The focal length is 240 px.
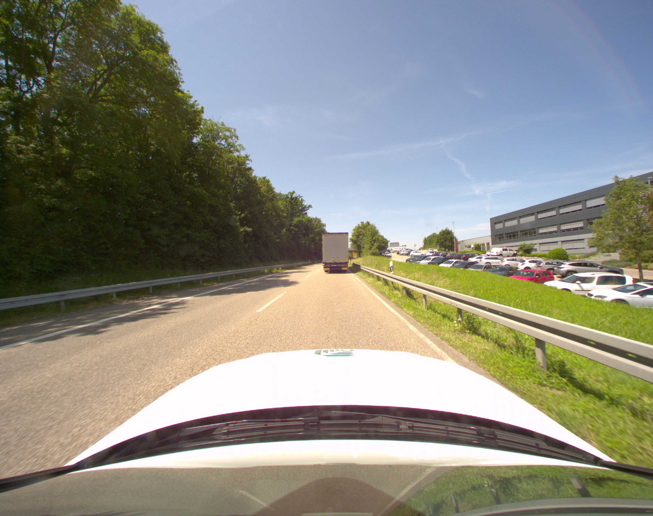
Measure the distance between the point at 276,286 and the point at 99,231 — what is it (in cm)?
1042

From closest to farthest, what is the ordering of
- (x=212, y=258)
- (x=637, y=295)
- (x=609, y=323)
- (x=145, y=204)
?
(x=609, y=323), (x=637, y=295), (x=145, y=204), (x=212, y=258)

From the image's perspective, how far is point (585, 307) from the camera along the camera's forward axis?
798cm

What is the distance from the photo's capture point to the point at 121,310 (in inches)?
315

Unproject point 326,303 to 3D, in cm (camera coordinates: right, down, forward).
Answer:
(-14, 154, 804)

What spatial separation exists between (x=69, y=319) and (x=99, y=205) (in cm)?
825

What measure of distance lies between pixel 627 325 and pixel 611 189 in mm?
22662

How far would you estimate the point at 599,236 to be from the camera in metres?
20.5

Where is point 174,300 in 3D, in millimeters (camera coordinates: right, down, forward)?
(-6120, 1707, 9546)

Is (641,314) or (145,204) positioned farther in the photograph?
(145,204)

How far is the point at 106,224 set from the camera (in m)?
13.6

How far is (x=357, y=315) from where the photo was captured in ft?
21.7

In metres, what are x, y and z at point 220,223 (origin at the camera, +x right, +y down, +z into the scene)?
(-11.09, -3.24, 24.43)

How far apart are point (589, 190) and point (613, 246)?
3356cm

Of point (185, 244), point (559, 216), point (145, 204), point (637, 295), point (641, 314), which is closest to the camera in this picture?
point (641, 314)

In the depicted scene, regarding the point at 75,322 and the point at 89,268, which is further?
the point at 89,268

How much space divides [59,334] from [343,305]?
267 inches

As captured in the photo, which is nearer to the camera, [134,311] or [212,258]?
[134,311]

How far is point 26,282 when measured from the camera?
1031 centimetres

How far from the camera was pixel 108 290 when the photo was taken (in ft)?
34.0

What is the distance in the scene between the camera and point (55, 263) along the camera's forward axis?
11566 millimetres

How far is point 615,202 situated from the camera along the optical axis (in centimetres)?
2061

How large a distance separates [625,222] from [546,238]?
4092 centimetres
